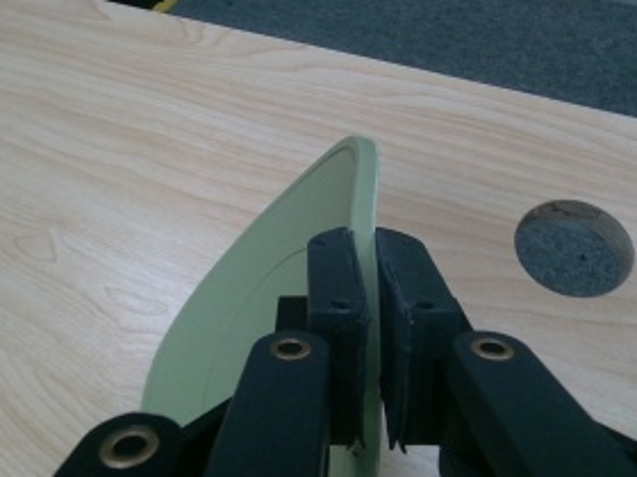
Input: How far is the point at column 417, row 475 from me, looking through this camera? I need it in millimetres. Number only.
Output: 184
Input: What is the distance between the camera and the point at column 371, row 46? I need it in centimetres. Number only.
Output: 115.9
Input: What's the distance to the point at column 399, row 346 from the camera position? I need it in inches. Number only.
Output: 3.1
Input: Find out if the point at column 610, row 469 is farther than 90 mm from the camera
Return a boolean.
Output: false
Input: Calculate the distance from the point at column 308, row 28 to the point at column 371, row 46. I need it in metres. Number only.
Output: 0.180
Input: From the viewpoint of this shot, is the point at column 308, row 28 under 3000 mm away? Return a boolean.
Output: true
